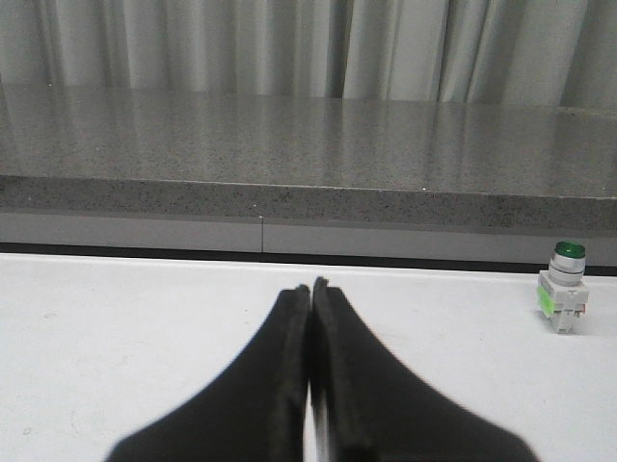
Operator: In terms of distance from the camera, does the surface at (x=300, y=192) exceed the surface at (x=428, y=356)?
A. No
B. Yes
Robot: B
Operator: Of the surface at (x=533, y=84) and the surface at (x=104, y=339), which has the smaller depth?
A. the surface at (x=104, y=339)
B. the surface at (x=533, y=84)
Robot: A
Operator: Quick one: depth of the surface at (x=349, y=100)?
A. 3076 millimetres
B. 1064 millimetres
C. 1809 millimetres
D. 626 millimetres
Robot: B
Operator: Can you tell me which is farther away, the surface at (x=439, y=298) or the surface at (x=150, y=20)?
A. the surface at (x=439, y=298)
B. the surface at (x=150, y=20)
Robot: B
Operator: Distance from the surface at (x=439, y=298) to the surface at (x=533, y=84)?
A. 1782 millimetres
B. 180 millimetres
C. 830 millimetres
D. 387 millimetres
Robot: C
